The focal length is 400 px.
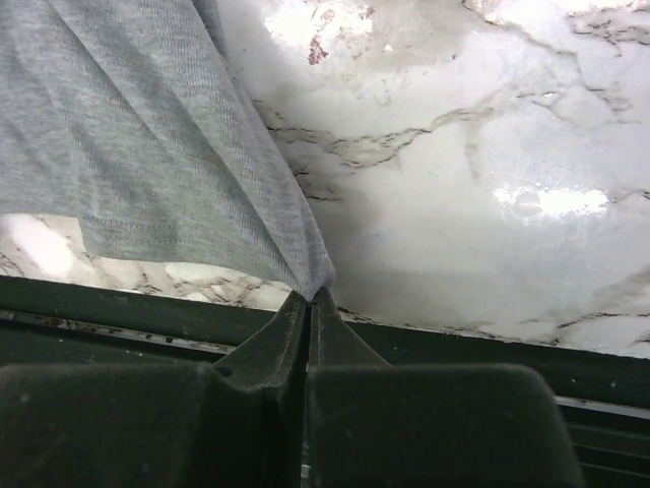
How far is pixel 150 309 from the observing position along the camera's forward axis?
8.20 inches

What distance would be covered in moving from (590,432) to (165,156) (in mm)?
210

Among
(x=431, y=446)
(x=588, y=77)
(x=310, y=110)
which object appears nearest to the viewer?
(x=431, y=446)

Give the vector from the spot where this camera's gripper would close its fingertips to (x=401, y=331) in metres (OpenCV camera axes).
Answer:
(0.038, 0.017, 0.024)

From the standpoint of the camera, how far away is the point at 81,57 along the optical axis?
0.15 meters

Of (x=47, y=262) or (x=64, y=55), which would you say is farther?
(x=47, y=262)

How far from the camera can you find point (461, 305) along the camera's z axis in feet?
0.53

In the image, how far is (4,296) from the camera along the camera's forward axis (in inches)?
9.31

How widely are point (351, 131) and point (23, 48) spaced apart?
0.461ft

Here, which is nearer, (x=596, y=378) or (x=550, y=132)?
(x=550, y=132)

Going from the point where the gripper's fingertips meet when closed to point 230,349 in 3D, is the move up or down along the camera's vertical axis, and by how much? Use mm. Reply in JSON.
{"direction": "down", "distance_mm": 33}

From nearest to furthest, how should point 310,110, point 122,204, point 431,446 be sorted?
1. point 431,446
2. point 310,110
3. point 122,204

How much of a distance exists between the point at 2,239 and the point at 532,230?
26.4 cm

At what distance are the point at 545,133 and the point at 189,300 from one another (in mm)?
168

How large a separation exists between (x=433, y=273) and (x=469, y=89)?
0.07 meters

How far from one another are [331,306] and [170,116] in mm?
95

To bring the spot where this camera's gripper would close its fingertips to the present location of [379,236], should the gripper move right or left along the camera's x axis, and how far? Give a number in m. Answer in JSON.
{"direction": "right", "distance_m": 0.026}

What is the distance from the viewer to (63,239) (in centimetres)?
20.5

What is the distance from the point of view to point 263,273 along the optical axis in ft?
0.55

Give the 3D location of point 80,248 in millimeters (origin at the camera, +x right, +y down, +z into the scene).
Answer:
(-127, 1, 203)

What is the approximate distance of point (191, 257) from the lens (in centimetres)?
17.9

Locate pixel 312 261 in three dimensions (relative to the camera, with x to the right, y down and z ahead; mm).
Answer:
(-6, 6, 147)

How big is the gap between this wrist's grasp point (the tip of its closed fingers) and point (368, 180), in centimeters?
4.9

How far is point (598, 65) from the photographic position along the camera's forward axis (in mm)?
121

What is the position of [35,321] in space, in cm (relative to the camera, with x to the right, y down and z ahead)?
(-17.7, 4.6, 23.8)

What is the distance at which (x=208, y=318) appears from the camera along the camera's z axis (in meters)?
0.20

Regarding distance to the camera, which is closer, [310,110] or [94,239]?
[310,110]
